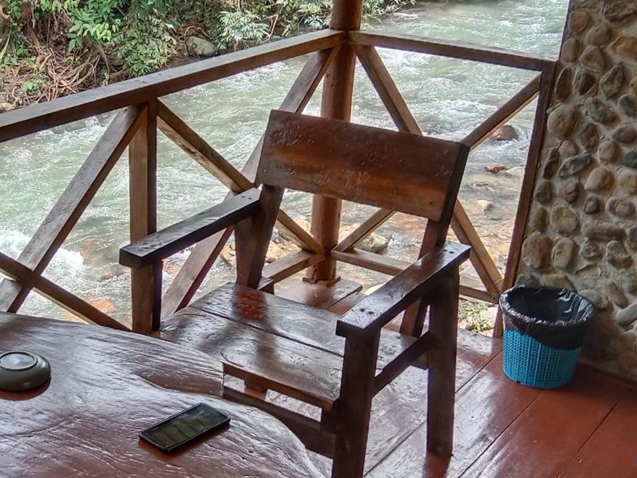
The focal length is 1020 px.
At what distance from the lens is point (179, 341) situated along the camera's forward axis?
2438 millimetres

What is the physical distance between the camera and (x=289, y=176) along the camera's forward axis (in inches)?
110

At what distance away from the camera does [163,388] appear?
1.77m

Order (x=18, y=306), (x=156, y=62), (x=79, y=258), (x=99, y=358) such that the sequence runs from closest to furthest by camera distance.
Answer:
(x=99, y=358)
(x=18, y=306)
(x=79, y=258)
(x=156, y=62)

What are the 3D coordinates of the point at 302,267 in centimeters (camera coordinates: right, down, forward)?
(-6, 10, 366)

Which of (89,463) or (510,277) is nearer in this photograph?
(89,463)

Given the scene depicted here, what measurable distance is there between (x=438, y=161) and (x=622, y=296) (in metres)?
0.99

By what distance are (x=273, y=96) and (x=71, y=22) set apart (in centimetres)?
205

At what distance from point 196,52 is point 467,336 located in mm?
6714

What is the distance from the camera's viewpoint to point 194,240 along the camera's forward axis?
2.52 m

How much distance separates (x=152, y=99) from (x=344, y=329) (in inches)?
38.4

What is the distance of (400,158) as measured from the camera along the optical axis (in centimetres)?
266

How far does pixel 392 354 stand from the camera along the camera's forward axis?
253 cm

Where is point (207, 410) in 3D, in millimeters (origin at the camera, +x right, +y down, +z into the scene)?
(-186, 287, 1683)

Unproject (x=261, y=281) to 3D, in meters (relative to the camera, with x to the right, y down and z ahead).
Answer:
(-0.17, 0.12, 2.92)

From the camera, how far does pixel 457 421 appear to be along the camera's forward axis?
9.90 feet

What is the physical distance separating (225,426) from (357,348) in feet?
1.95

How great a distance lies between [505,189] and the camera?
714 centimetres

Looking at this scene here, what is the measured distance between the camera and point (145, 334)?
243 centimetres

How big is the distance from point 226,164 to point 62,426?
159 cm

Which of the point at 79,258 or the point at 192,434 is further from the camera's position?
the point at 79,258

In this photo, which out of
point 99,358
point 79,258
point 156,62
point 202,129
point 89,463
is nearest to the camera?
point 89,463

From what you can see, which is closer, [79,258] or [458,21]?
[79,258]
